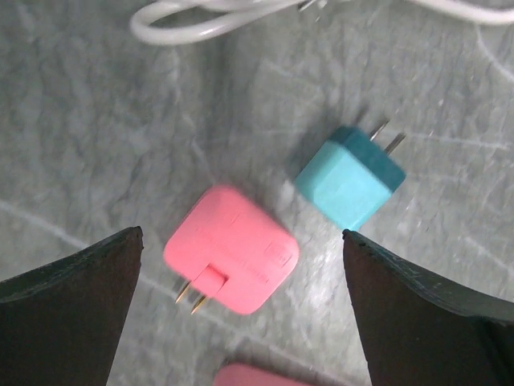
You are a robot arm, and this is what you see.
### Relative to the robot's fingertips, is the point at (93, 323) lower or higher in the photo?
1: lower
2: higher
1

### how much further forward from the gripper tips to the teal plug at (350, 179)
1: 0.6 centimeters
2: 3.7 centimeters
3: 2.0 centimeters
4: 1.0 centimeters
2

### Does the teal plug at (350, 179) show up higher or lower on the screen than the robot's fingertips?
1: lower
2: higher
2

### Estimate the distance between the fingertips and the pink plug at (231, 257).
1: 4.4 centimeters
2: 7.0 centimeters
1

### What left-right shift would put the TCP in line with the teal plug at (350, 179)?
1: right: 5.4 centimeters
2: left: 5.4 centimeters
1

